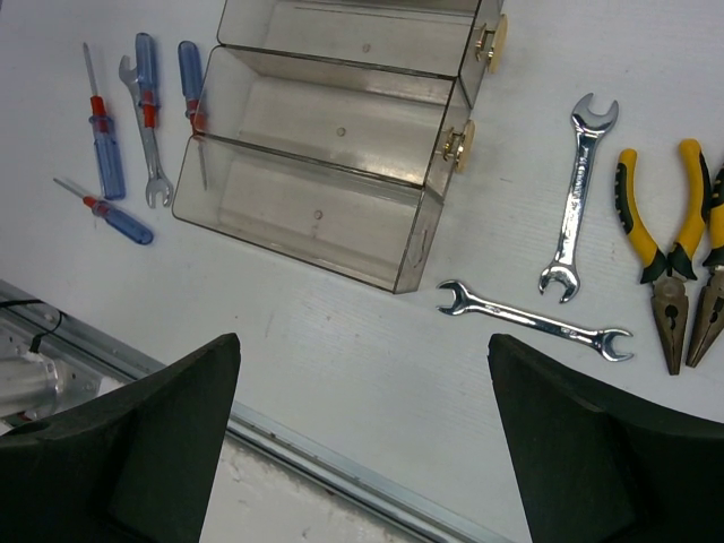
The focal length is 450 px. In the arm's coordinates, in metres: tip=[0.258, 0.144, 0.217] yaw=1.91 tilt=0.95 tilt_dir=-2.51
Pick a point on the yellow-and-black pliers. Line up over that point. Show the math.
Yellow-and-black pliers: at (668, 272)
Where the gripper would land: (466, 316)
Offset right in the picture ≈ 0.140 m
Offset up in the picture ≈ 0.032 m
Picture right, in the arm's axes = (cos(yaw), sin(yaw)) = (cos(1.91), sin(1.91)) = (-0.333, 0.943)
Picture up, in the arm's axes = (-sin(yaw), cos(yaw)) = (-0.943, -0.333)
Move = offset right × picture right + offset up × picture up = 0.140 × (-0.333, 0.943) + 0.032 × (-0.943, -0.333) = (-0.077, 0.121) m
Goal = tip + move = (0.258, 0.144) + (-0.077, 0.121) = (0.181, 0.265) m
Length of the move = √((-0.077)² + 0.121²) = 0.143 m
Lined up before moving (within 0.02 m)? 0.143 ≥ 0.02, so no
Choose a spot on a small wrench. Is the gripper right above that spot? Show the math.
Small wrench: at (160, 186)
Where the gripper would land: (466, 316)
Offset right in the picture ≈ -0.325 m
Offset up in the picture ≈ 0.138 m
Picture right, in the arm's axes = (cos(yaw), sin(yaw)) = (cos(1.91), sin(1.91)) = (-0.333, 0.943)
Picture up, in the arm's axes = (-sin(yaw), cos(yaw)) = (-0.943, -0.333)
Move = offset right × picture right + offset up × picture up = -0.325 × (-0.333, 0.943) + 0.138 × (-0.943, -0.333) = (-0.022, -0.352) m
Goal = tip + move = (0.258, 0.144) + (-0.022, -0.352) = (0.236, -0.208) m
Length of the move = √((-0.022)² + (-0.352)²) = 0.353 m
Lined up (within 0.02 m)? 0.353 ≥ 0.02, so no
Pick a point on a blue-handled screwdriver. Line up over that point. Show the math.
Blue-handled screwdriver: at (119, 220)
Where the gripper would land: (466, 316)
Offset right in the picture ≈ -0.370 m
Offset up in the picture ≈ 0.102 m
Picture right, in the arm's axes = (cos(yaw), sin(yaw)) = (cos(1.91), sin(1.91)) = (-0.333, 0.943)
Picture up, in the arm's axes = (-sin(yaw), cos(yaw)) = (-0.943, -0.333)
Move = offset right × picture right + offset up × picture up = -0.370 × (-0.333, 0.943) + 0.102 × (-0.943, -0.333) = (0.027, -0.383) m
Goal = tip + move = (0.258, 0.144) + (0.027, -0.383) = (0.285, -0.239) m
Length of the move = √(0.027² + (-0.383)²) = 0.384 m
Lined up before moving (within 0.02 m)? 0.384 ≥ 0.02, so no
